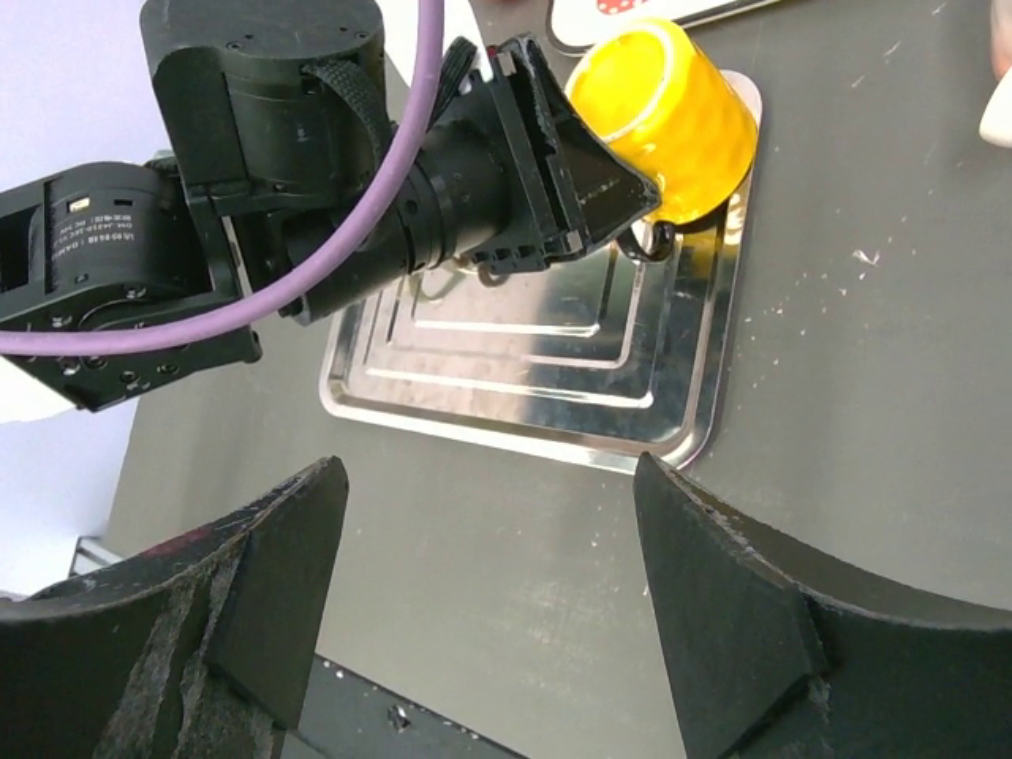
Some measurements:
Find the depth of the mug.

30.2 cm

How big is the mug along its longest side?

10.7 cm

